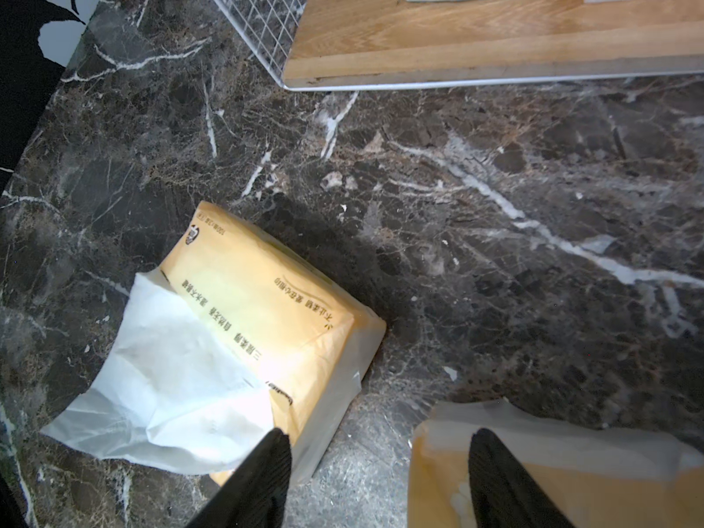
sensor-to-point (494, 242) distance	15.1 centimetres.
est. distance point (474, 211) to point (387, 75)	10.0 centimetres.
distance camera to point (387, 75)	18.9 centimetres.
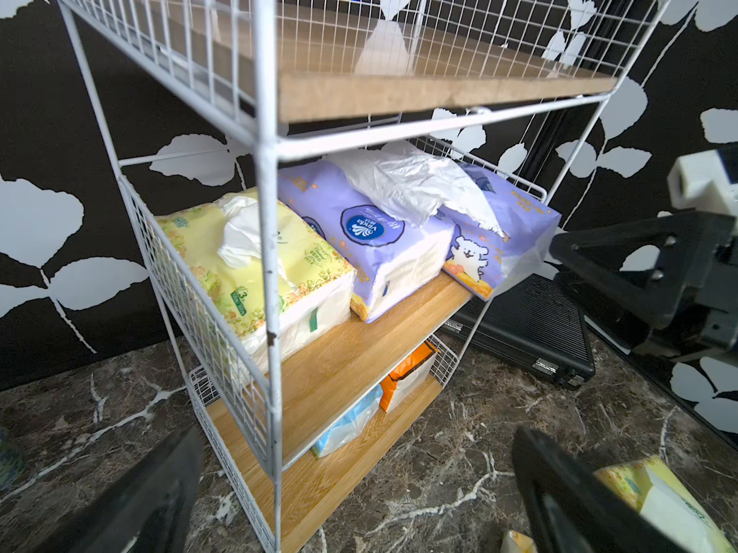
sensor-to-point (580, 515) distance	7.2 centimetres.
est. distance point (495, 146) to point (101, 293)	72.5 centimetres.
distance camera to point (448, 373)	51.5 centimetres.
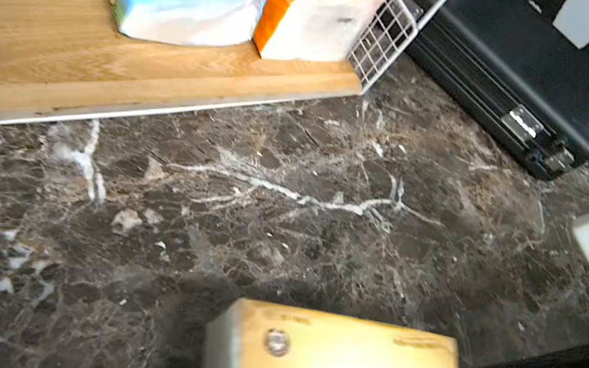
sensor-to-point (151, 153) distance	26.4 centimetres.
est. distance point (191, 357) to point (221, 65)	18.3 centimetres.
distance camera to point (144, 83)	26.6 centimetres.
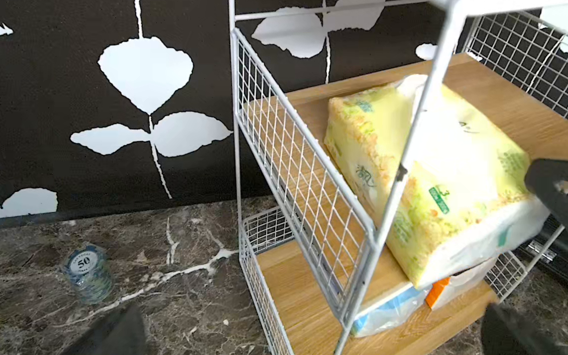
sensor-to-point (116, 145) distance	48.2 centimetres.
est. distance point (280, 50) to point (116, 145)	25.4 centimetres.
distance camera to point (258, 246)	49.1 centimetres.
